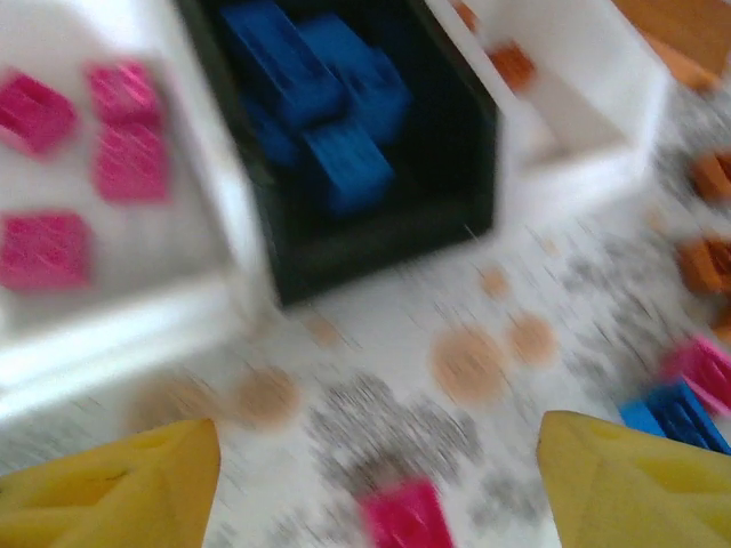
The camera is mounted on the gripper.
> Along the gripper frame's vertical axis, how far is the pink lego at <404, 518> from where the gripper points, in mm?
Go 97 mm down.
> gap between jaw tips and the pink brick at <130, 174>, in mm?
About 192 mm straight-line.
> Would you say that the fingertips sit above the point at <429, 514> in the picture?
Yes.
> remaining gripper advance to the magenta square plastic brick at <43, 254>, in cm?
Around 11 cm forward.
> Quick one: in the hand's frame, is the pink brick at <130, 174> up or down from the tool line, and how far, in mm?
Move 21 mm up.
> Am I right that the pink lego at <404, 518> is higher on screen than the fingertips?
No.
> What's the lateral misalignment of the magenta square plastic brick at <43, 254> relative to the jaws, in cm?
Around 15 cm left.
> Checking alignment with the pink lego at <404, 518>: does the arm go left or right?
Right!
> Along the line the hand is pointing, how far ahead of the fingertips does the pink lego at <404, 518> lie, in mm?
I'd say 50 mm.
